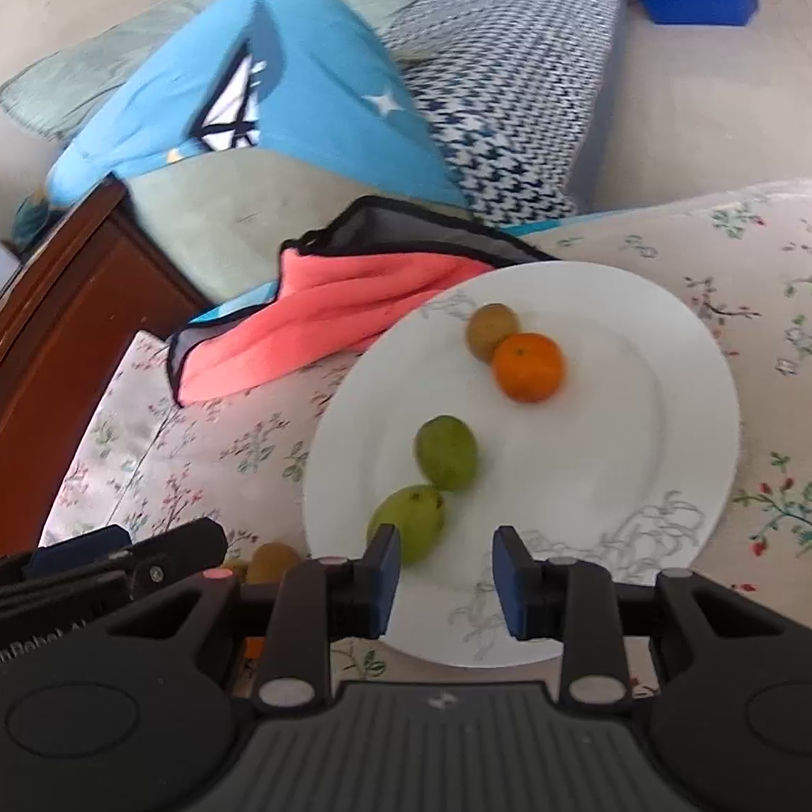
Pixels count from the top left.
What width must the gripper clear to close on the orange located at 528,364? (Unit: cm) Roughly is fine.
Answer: approximately 3 centimeters
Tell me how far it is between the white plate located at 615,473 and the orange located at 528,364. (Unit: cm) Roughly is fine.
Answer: approximately 6 centimeters
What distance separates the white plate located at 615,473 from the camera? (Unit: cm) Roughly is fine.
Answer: approximately 20 centimeters
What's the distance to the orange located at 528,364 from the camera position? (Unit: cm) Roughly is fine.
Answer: approximately 23 centimeters
